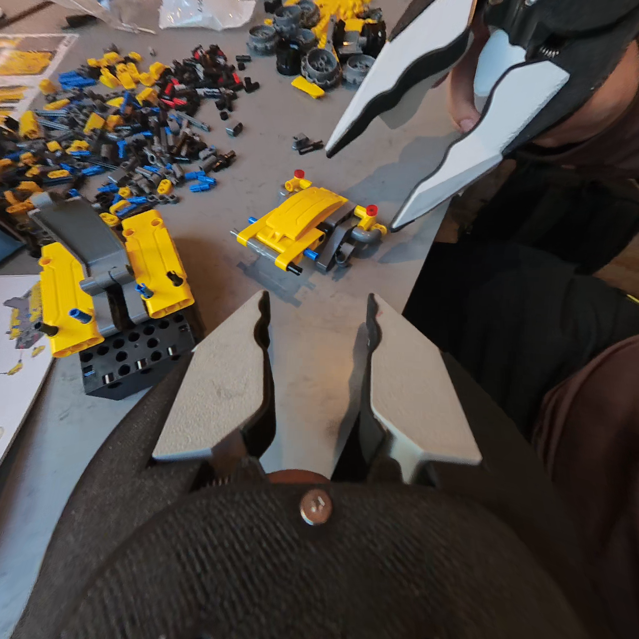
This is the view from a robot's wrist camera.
The surface at (285,218) is at a depth of 168mm.
Of the surface at (446,39) and the surface at (457,69), nearest the camera position is the surface at (446,39).
Comparing the surface at (220,214) and the surface at (624,206), the more distant object is the surface at (624,206).
The segment joining the surface at (220,214) and the surface at (144,324) has a length of 108mm.
The camera sees the surface at (363,356) at a depth of 164mm.
From the viewpoint of this photo, the surface at (144,324) is 147mm away.
